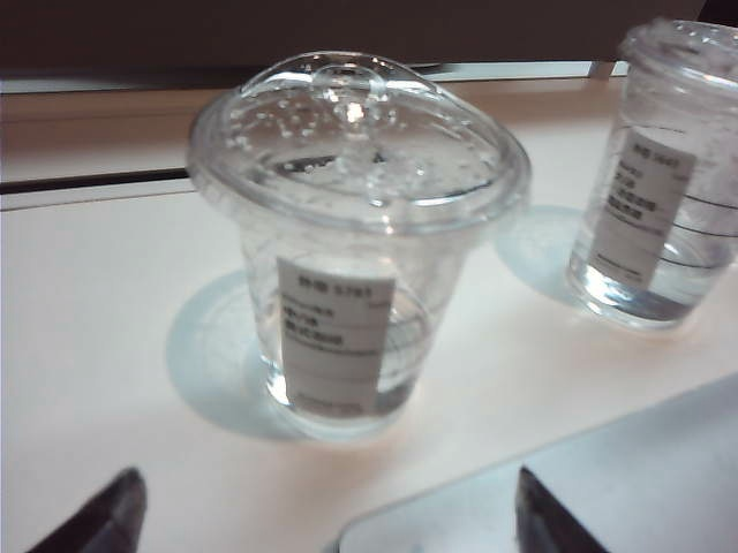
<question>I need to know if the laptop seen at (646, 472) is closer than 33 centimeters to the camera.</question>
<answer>yep</answer>
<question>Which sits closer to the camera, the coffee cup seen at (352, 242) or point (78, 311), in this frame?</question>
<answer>the coffee cup seen at (352, 242)</answer>
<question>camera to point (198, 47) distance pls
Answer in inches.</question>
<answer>15.9 inches</answer>
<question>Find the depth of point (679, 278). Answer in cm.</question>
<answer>24.9 centimeters</answer>
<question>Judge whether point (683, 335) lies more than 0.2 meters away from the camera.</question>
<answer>yep</answer>
